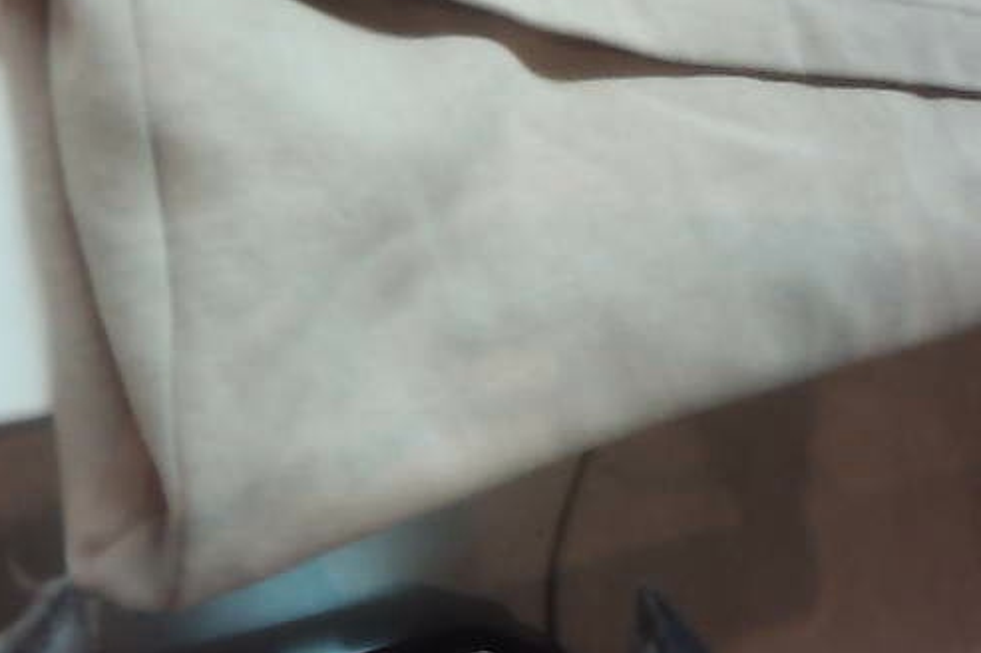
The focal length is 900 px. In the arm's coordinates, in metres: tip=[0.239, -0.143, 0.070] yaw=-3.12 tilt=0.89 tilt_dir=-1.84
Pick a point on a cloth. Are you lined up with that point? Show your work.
Cloth: pixel (514, 124)
Where the gripper would land if it went straight down: (282, 605)
Gap right in the picture ≈ 0.036 m
Gap up in the picture ≈ 0.083 m
Picture right, in the arm's axes = (cos(yaw), sin(yaw)) = (cos(-3.12), sin(-3.12)) = (-1.000, -0.022)
Picture up, in the arm's axes = (-sin(yaw), cos(yaw)) = (0.022, -1.000)
Move = gap right × picture right + gap up × picture up = 0.036 × (-1.000, -0.022) + 0.083 × (0.022, -1.000) = (-0.034, -0.084) m
New position = tip + move = (0.239, -0.143) + (-0.034, -0.084) = (0.205, -0.227) m
Length of the move = √((-0.034)² + (-0.084)²) = 0.091 m
Lined up (within 0.02 m)? 0.091 ≥ 0.02, so no
